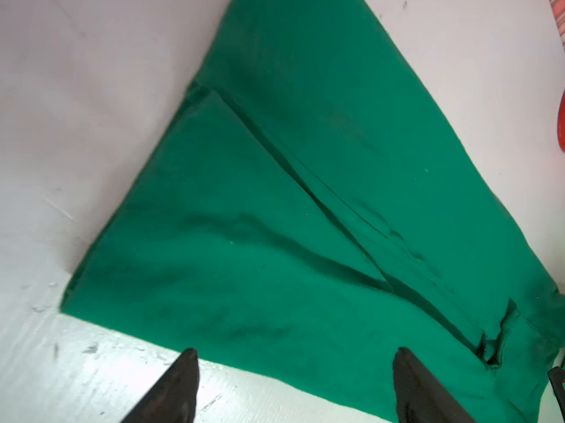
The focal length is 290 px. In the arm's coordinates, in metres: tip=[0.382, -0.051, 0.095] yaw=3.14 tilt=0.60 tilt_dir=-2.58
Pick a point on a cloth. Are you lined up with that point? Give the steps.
Cloth: at (309, 238)
Where the gripper would land, going straight down: (219, 278)
Offset right in the image ≈ 0.060 m
Offset up in the image ≈ 0.014 m
Image right, in the arm's axes = (cos(yaw), sin(yaw)) = (cos(3.14), sin(3.14)) = (-1.000, 0.002)
Image up, in the arm's axes = (-sin(yaw), cos(yaw)) = (-0.002, -1.000)
Move = offset right × image right + offset up × image up = 0.060 × (-1.000, 0.002) + 0.014 × (-0.002, -1.000) = (-0.060, -0.014) m
Target = tip + move = (0.382, -0.051) + (-0.060, -0.014) = (0.322, -0.065) m
Distance to move = √((-0.060)² + (-0.014)²) = 0.062 m
Lined up (within 0.02 m)? 0.062 ≥ 0.02, so no
